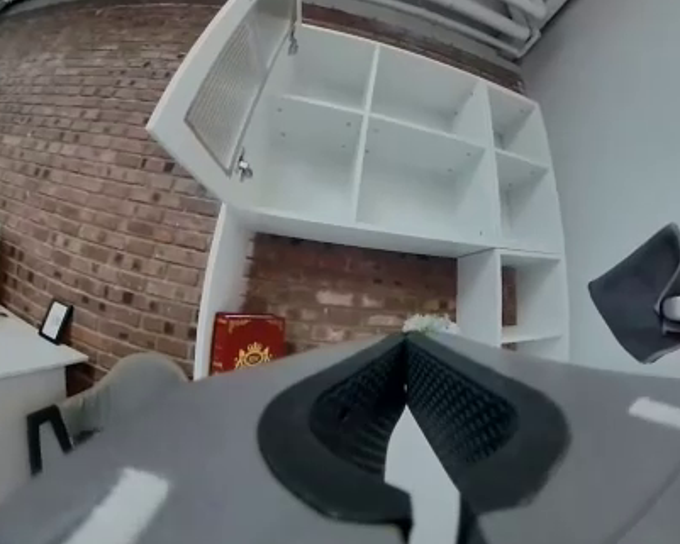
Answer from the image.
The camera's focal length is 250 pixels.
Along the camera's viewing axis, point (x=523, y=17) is 73.2 cm out.
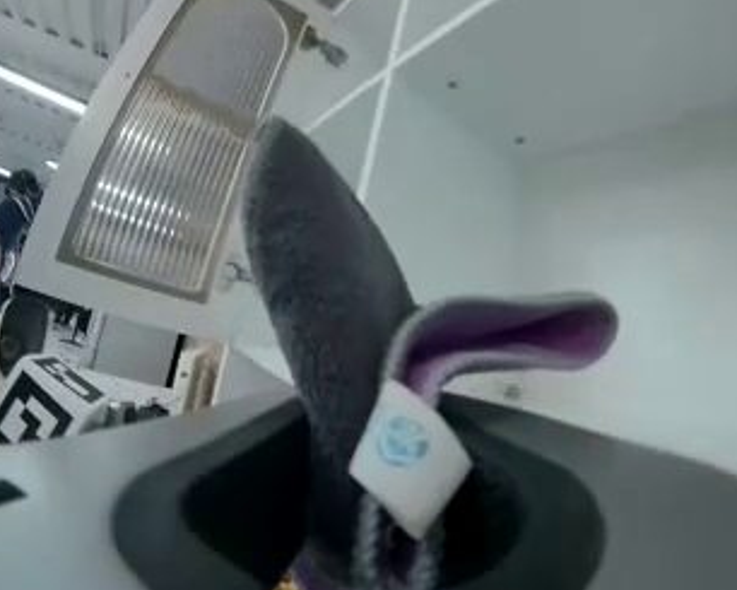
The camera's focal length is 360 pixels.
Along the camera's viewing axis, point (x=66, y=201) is 38.8 cm out.
